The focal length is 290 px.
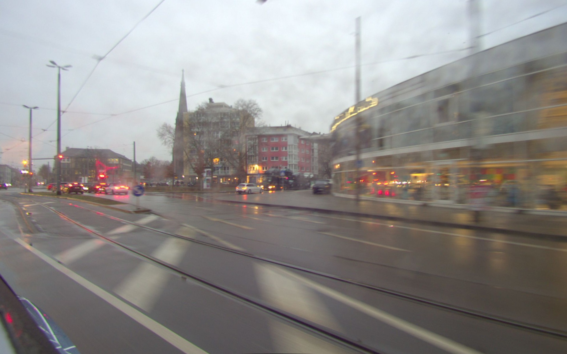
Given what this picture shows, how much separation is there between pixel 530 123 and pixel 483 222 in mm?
6034

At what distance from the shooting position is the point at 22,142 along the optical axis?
1189 inches

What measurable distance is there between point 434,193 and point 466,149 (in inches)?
107

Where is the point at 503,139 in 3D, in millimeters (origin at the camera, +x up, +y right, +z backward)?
(1514, 9677, -12676)

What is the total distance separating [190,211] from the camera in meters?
15.7

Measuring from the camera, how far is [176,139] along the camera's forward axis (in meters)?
74.9

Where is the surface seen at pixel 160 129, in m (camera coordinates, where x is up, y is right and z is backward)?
(11.34, -29.45, -73.00)

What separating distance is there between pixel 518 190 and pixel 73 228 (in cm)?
1754

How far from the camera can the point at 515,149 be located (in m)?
13.3

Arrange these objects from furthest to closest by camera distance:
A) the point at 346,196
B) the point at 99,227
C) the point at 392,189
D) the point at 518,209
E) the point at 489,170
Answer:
the point at 489,170 > the point at 346,196 > the point at 392,189 > the point at 518,209 > the point at 99,227

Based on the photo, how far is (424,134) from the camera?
53.0 ft

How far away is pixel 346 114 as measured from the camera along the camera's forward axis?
23832 mm

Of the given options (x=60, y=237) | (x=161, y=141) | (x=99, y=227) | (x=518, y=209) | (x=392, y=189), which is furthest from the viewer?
(x=161, y=141)

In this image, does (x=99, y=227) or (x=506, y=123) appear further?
(x=506, y=123)

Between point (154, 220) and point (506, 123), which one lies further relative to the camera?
point (506, 123)

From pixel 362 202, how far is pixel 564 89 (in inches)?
453

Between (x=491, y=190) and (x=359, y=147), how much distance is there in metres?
10.3

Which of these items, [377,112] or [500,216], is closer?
[500,216]

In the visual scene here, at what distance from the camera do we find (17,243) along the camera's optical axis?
7280 mm

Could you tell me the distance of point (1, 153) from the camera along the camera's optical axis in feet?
134

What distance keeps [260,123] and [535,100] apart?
51464mm

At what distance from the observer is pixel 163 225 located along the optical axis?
10139 mm

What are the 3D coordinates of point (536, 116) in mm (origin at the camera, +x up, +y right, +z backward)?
(2447, 10927, -12519)
